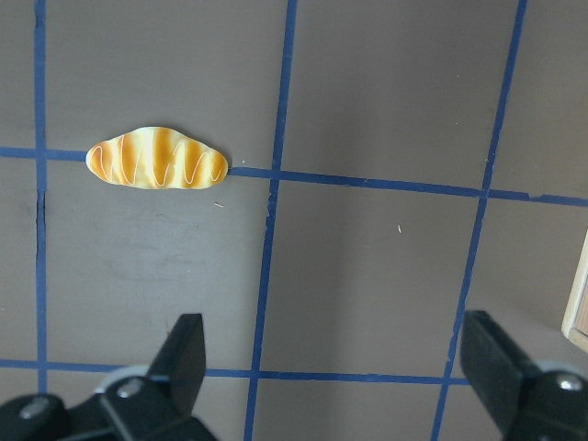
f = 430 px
Q1. Of the toy bread roll at (157,159) and the surface at (239,378), which is a longer way from the camera? Format: JSON
A1. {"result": "surface at (239,378)"}

Q2. Camera-to-surface at (277,207) range (millimetres)? Format: JSON
A2. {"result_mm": 469}

Q3. Is the separation between the surface at (462,403) and the camera under 240 mm? Format: JSON
A3. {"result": false}

Q4. How far away from the viewer does the surface at (492,231) sit (millimetres)? Format: JSON
A4. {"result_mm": 497}

Q5. Estimate how far from the lens the surface at (383,209) is. (in millimetres) Format: JSON
A5. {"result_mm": 480}

Q6. Distance of the surface at (456,156) from the lens (millimetres)? Format: JSON
A6. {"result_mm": 474}

